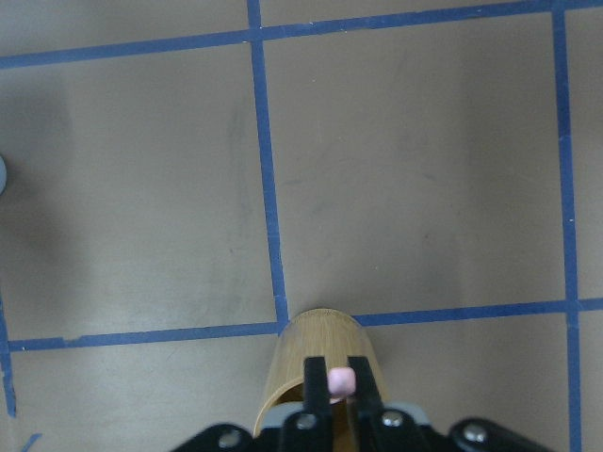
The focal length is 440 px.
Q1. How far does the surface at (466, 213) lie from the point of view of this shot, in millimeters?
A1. 351 millimeters

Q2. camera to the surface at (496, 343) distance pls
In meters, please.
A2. 0.360 meters

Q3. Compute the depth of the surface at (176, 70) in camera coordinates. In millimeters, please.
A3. 349 millimeters

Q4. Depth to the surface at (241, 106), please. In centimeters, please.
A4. 35.0 centimeters

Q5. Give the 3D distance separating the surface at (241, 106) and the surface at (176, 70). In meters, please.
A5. 0.059 meters

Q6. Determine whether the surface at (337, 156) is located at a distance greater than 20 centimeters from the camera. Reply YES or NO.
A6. YES

